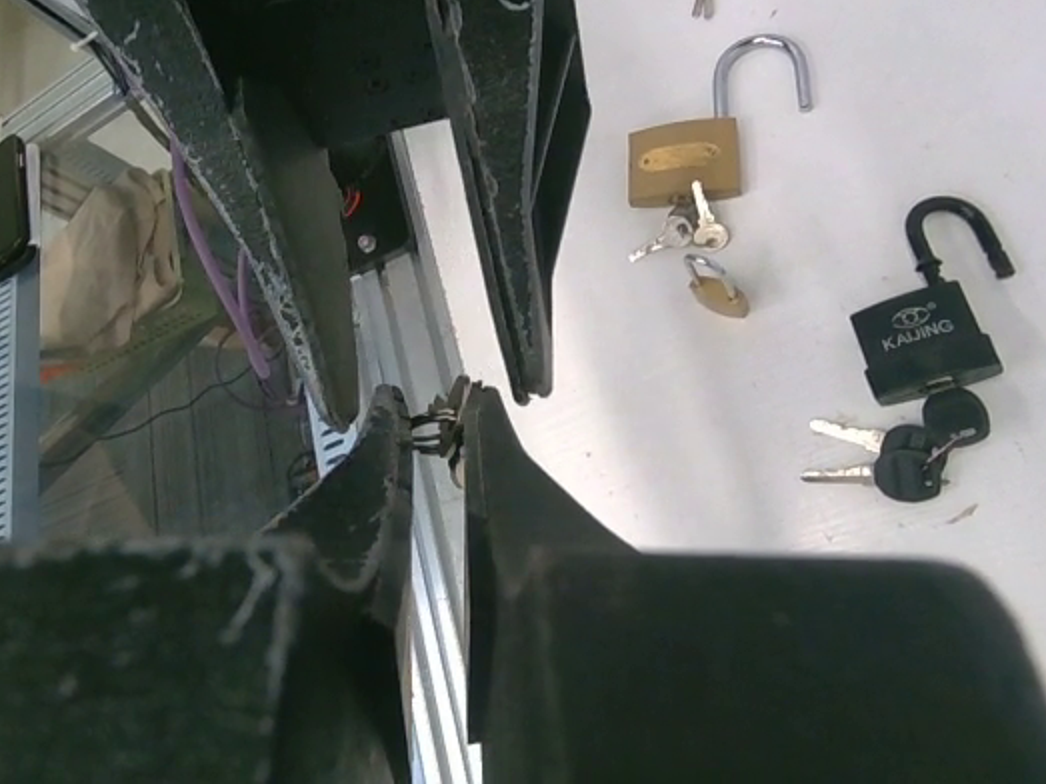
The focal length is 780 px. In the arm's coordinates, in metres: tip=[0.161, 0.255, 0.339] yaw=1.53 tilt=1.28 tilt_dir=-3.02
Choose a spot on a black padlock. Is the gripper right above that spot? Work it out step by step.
Black padlock: pixel (925, 335)
Going straight down, the gripper lands at: (722, 532)
Error right in the image ≈ 0.111 m
Error up in the image ≈ 0.088 m
Image right, in the arm's axes = (cos(yaw), sin(yaw)) = (cos(1.53), sin(1.53)) = (0.041, 0.999)
Image up, in the arm's axes = (-sin(yaw), cos(yaw)) = (-0.999, 0.041)
Move = error right · image right + error up · image up = 0.111 · (0.041, 0.999) + 0.088 · (-0.999, 0.041) = (-0.083, 0.114) m
Goal = tip + move = (0.161, 0.255) + (-0.083, 0.114) = (0.078, 0.369) m
Length of the move = √((-0.083)² + 0.114²) = 0.141 m
Lined up (within 0.02 m)? 0.141 ≥ 0.02, so no
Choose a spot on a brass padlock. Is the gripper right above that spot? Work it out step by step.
Brass padlock: pixel (683, 165)
Going straight down, the gripper lands at: (722, 532)
Error right in the image ≈ 0.003 m
Error up in the image ≈ 0.216 m
Image right, in the arm's axes = (cos(yaw), sin(yaw)) = (cos(1.53), sin(1.53)) = (0.041, 0.999)
Image up, in the arm's axes = (-sin(yaw), cos(yaw)) = (-0.999, 0.041)
Move = error right · image right + error up · image up = 0.003 · (0.041, 0.999) + 0.216 · (-0.999, 0.041) = (-0.216, 0.012) m
Goal = tip + move = (0.161, 0.255) + (-0.216, 0.012) = (-0.055, 0.267) m
Length of the move = √((-0.216)² + 0.012²) = 0.216 m
Lined up (within 0.02 m)? 0.216 ≥ 0.02, so no
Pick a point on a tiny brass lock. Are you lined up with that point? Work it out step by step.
Tiny brass lock: pixel (719, 293)
Going straight down, the gripper lands at: (722, 532)
Error right in the image ≈ 0.016 m
Error up in the image ≈ 0.128 m
Image right, in the arm's axes = (cos(yaw), sin(yaw)) = (cos(1.53), sin(1.53)) = (0.041, 0.999)
Image up, in the arm's axes = (-sin(yaw), cos(yaw)) = (-0.999, 0.041)
Move = error right · image right + error up · image up = 0.016 · (0.041, 0.999) + 0.128 · (-0.999, 0.041) = (-0.127, 0.021) m
Goal = tip + move = (0.161, 0.255) + (-0.127, 0.021) = (0.034, 0.276) m
Length of the move = √((-0.127)² + 0.021²) = 0.129 m
Lined up (within 0.02 m)? 0.129 ≥ 0.02, so no
